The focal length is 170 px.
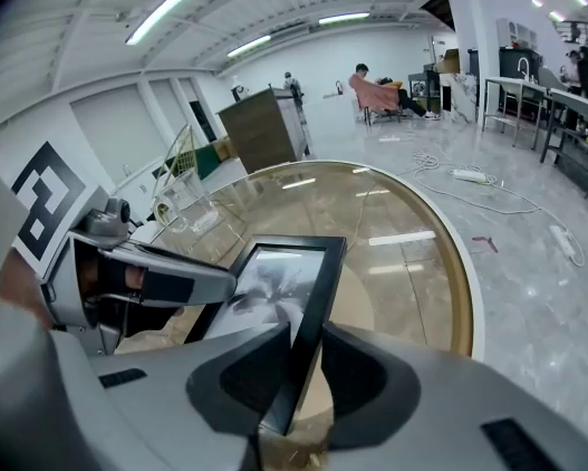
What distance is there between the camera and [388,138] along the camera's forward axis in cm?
161.8

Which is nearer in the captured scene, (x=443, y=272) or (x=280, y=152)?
(x=443, y=272)

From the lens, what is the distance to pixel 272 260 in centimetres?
15.6

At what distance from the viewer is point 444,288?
0.353 feet

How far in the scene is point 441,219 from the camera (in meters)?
0.14

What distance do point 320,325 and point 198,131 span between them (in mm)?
5069

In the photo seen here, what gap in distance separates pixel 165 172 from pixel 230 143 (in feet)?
5.64

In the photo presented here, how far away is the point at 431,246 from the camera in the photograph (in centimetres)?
14.0

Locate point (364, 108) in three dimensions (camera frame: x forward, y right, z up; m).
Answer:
(2.290, 1.125, 2.123)

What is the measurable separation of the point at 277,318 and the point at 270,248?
7.0cm

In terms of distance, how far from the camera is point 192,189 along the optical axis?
26.3 centimetres

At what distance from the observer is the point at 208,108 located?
3838mm

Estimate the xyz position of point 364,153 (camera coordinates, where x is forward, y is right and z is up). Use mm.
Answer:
(1463, 669, 804)

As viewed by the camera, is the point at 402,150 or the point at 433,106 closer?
the point at 402,150

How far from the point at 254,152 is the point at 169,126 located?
324.9 centimetres

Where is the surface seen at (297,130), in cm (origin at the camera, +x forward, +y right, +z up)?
(146.3, 1.9, 100.4)

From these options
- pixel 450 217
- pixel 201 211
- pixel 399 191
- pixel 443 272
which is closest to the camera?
pixel 443 272

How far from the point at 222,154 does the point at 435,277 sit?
4.41 meters

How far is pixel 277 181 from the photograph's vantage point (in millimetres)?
427

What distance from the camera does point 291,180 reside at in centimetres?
41.3

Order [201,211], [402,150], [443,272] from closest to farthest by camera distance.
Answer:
[443,272] → [201,211] → [402,150]

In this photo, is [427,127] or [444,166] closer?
[444,166]

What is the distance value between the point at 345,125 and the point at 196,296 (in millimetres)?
2896
